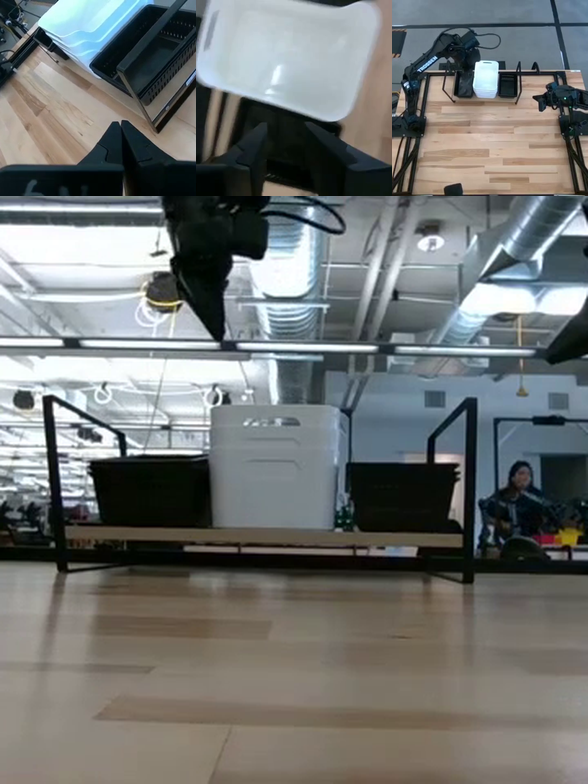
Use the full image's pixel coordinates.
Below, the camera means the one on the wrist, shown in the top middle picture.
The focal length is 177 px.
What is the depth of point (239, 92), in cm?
22.2
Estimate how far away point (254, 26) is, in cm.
24.6
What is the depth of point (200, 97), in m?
0.69
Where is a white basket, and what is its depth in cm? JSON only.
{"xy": [288, 54], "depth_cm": 23.8}
